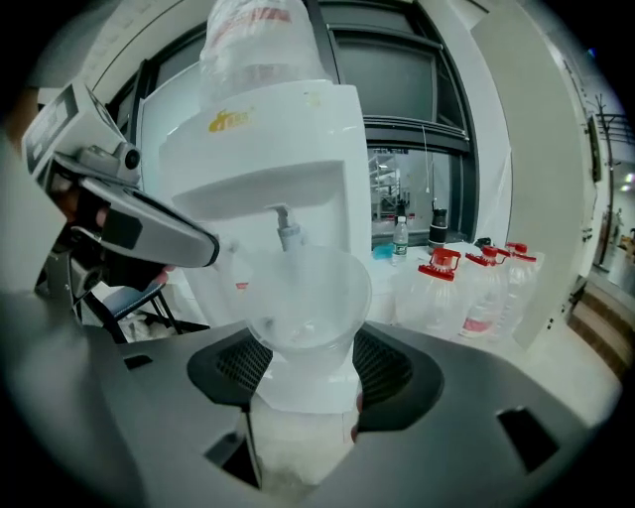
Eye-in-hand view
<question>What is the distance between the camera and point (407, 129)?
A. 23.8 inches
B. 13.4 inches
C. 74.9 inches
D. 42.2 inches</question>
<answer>A</answer>
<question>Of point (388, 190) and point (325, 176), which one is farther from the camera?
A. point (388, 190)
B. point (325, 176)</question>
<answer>A</answer>
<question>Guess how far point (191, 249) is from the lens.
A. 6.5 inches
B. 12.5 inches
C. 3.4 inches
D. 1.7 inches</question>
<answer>C</answer>
